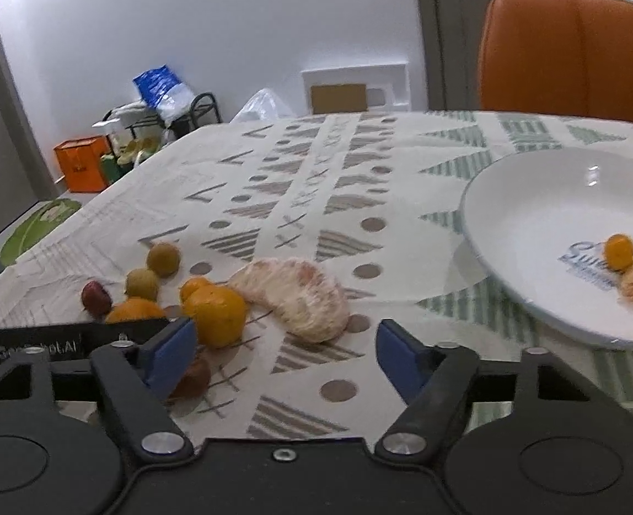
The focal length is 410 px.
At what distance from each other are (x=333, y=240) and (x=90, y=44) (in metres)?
2.29

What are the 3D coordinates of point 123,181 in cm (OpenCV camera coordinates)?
(-24.4, -9.3, 47.4)

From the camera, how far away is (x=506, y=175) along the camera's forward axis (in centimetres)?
28.1

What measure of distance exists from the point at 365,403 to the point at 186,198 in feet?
0.95

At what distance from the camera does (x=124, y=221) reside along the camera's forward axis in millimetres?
377

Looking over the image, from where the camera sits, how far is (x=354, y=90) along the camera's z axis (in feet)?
5.28

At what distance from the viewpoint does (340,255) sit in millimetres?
291

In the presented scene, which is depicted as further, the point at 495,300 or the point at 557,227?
the point at 557,227

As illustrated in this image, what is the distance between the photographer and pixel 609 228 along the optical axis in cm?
25.1

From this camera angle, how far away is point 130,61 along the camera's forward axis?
6.015ft

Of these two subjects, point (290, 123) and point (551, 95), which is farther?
point (551, 95)

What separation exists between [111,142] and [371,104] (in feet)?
4.46

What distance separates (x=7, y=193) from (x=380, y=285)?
9.268 feet

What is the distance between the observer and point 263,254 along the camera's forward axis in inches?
12.05

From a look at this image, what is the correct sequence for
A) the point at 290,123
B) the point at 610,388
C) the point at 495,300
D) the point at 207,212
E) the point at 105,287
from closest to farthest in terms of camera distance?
the point at 610,388, the point at 495,300, the point at 105,287, the point at 207,212, the point at 290,123

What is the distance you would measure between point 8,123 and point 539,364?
2.96m

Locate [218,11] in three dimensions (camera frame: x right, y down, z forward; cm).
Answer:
(-43.0, -110.3, 157.5)

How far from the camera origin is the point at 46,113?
86.11 inches

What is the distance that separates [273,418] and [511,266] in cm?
16.8

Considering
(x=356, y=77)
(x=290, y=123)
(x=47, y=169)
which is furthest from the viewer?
(x=47, y=169)

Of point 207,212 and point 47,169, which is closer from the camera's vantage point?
point 207,212

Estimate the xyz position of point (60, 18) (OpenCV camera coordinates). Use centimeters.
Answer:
(-146.8, -136.5, 173.7)

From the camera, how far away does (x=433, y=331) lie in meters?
0.22
